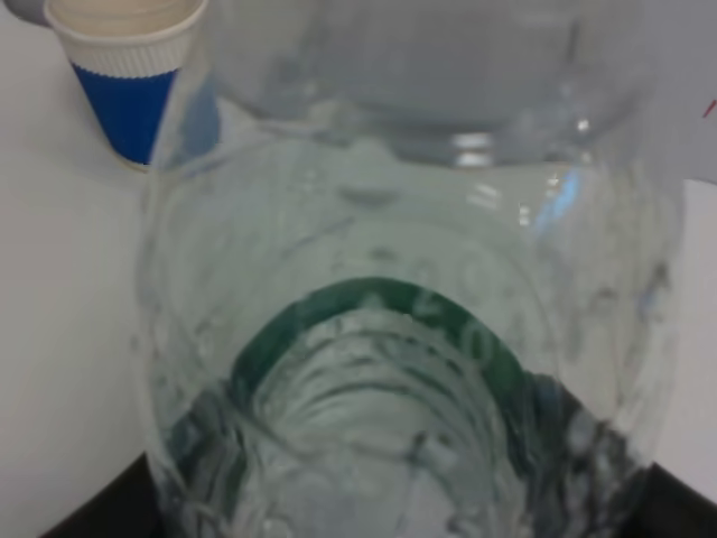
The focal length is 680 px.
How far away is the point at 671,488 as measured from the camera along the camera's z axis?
0.297ft

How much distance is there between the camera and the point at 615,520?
0.106m

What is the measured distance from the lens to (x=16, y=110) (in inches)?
15.24

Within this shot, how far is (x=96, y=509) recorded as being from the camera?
0.088 m

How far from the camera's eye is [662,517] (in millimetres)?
92

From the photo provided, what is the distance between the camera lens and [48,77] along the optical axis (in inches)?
16.14

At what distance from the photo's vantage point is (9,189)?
0.344 meters

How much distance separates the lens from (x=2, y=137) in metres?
0.371

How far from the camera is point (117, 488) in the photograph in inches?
3.75
